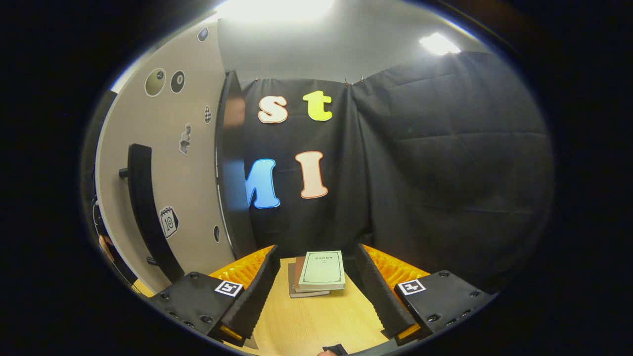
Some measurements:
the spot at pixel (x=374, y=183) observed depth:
82.5 centimetres
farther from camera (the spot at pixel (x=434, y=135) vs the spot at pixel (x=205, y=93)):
The spot at pixel (x=434, y=135)
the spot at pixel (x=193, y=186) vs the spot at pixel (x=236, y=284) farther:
The spot at pixel (x=193, y=186)
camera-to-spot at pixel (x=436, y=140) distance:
55.9 centimetres
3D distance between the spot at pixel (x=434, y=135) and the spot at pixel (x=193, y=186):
87.9 centimetres
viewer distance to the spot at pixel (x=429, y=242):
58.0 centimetres
